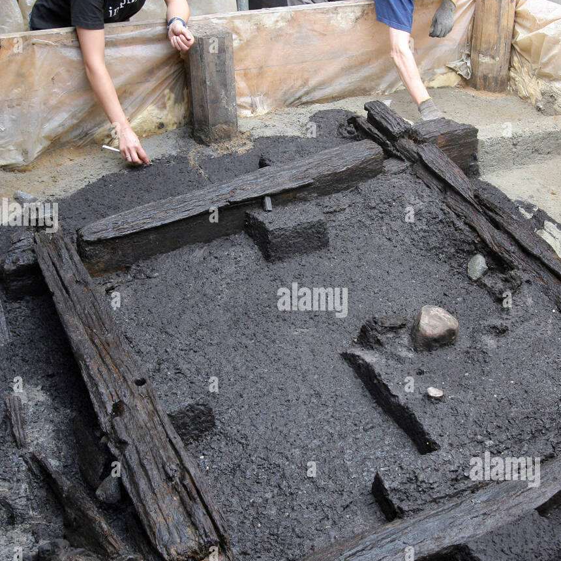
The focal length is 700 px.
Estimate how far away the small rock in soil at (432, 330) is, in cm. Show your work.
Edge pixels: (412, 328), (458, 328)
True size ≈ 22.6 cm
Size in pixels = 458 − 412 = 46 px
Distance from the camera = focal length × true size ÷ size in pixels = 700 × 22.6 ÷ 46 = 343.9 cm
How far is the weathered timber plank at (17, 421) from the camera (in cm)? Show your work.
Edge pixels: (11, 395), (21, 448)
True size ≈ 23.3 cm
Size in pixels = √((21 − 11)² + (448 − 395)²) = 54 px
Distance from the camera = focal length × true size ÷ size in pixels = 700 × 23.3 ÷ 54 = 302.0 cm
